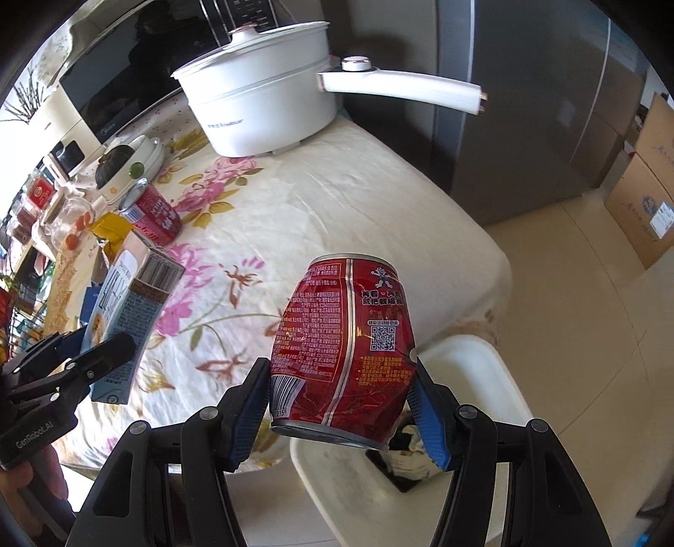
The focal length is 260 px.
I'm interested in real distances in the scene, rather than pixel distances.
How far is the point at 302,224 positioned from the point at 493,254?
188 mm

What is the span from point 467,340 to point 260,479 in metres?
0.475

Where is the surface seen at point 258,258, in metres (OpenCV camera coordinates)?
(-0.078, -0.036, 0.242)

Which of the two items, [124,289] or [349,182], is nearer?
[124,289]

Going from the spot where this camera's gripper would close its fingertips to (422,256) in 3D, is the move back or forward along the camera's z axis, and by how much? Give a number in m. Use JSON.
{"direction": "forward", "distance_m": 0.087}

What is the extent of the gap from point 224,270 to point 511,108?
17.58 inches

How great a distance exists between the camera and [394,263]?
0.715ft

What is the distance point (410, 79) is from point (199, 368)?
37.1 centimetres

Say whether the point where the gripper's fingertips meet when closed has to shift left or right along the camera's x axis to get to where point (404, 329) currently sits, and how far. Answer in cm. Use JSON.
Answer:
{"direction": "right", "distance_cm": 2.6}

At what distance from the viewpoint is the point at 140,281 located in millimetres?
118

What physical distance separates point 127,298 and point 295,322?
0.344 feet

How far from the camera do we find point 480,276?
0.656 feet

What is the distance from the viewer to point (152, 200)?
0.224 meters

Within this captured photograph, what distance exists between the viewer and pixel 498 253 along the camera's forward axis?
0.677 ft

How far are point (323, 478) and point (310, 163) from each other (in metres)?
0.364

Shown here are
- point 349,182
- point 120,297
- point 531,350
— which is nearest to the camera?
point 120,297

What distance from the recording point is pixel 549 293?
468 mm

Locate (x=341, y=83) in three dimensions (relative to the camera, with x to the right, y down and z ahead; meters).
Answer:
(0.003, -0.262, 0.241)

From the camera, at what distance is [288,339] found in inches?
4.21

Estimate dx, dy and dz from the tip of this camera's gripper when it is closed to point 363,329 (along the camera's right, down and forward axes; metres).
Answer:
(0.008, -0.023, -0.029)

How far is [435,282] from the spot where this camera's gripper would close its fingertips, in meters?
0.118

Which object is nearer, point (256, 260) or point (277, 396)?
point (277, 396)

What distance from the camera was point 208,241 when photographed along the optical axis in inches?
10.48

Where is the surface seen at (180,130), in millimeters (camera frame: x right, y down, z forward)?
(-362, -379, 422)

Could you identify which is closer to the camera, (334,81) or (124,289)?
(124,289)

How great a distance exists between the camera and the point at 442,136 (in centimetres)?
33.0

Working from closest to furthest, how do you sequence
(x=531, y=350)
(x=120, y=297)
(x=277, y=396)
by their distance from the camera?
(x=277, y=396) < (x=120, y=297) < (x=531, y=350)
